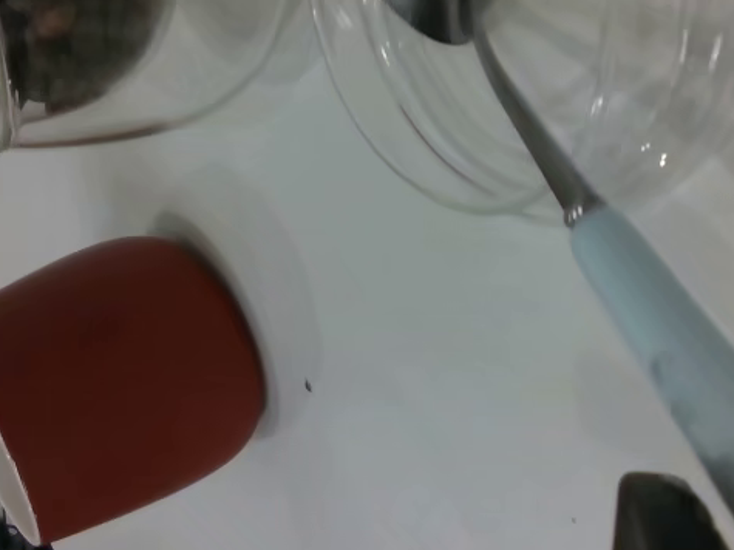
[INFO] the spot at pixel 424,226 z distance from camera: 22.8 cm
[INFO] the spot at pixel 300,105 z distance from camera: 25.2 cm
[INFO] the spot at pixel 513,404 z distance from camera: 22.7 cm
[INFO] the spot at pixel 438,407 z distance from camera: 25.4 cm
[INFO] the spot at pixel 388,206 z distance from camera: 23.7 cm
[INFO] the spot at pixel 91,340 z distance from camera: 29.8 cm
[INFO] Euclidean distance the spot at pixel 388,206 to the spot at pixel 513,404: 5.8 cm
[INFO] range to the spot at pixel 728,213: 16.0 cm
